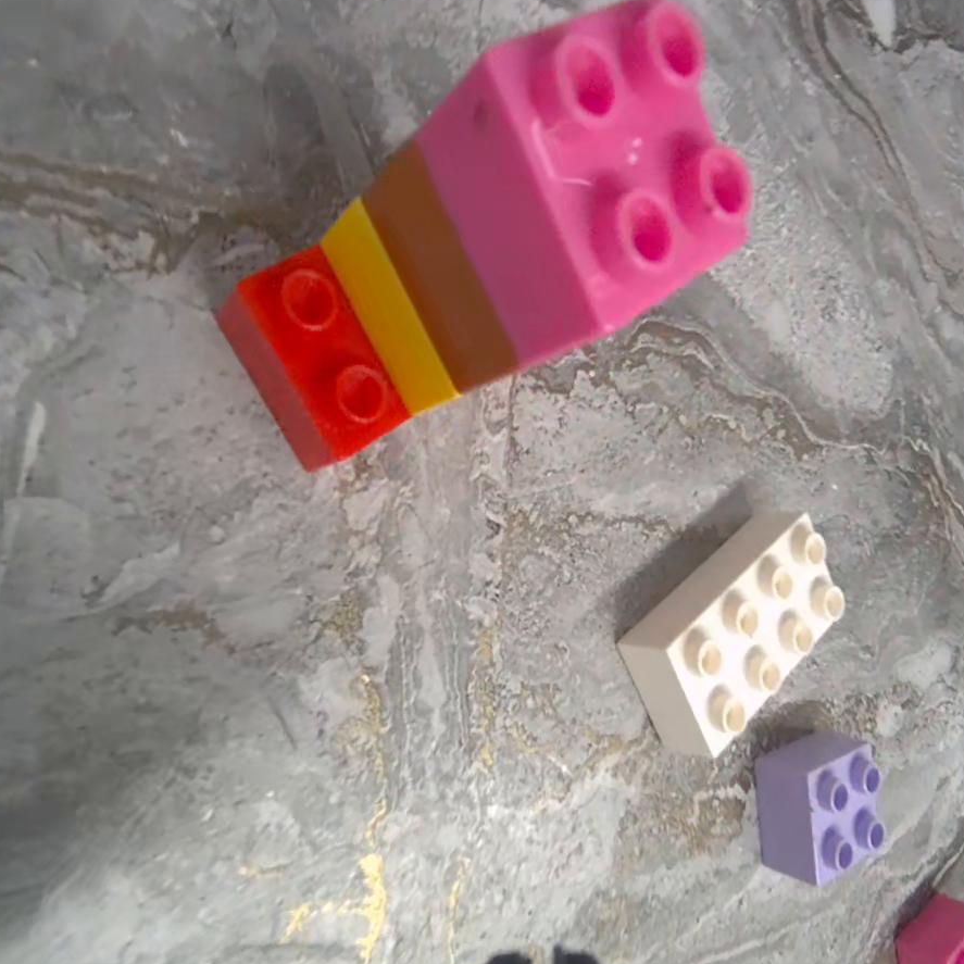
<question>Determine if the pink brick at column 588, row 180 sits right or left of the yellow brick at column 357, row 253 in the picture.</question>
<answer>right</answer>
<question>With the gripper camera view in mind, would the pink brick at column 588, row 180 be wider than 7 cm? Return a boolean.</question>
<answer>False</answer>
